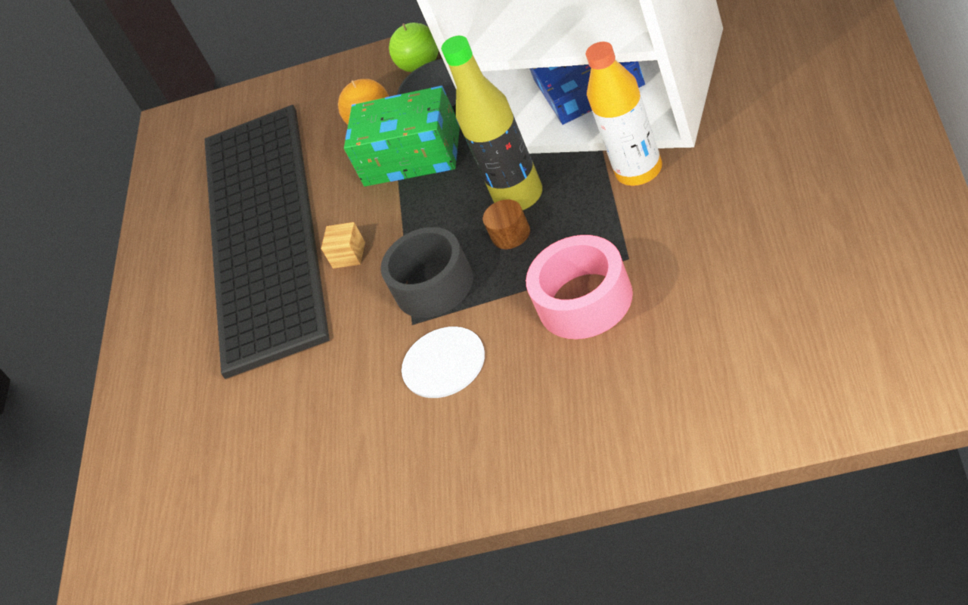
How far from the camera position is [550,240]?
1651 millimetres

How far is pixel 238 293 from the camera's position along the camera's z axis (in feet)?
5.697

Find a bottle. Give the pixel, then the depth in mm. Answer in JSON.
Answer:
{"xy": [621, 117], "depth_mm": 1590}

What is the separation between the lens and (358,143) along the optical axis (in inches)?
69.40

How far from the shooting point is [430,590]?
254.2 centimetres

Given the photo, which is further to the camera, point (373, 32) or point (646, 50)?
point (373, 32)

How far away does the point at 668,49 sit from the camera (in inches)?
62.20

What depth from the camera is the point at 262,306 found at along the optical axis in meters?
1.708

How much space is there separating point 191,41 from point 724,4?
212.5cm

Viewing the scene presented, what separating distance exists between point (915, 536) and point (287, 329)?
1166 mm

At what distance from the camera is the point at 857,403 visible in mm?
1383

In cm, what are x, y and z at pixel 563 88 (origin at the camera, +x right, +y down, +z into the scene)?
(9.5, -25.4, 173.4)

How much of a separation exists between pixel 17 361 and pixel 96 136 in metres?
0.736

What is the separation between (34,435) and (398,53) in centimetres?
160.2

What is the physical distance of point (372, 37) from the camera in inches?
144.15

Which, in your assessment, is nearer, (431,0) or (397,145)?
(431,0)

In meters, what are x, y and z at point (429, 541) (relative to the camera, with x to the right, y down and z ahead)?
(-0.053, 0.235, 1.437)

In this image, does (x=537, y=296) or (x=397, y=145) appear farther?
(x=397, y=145)
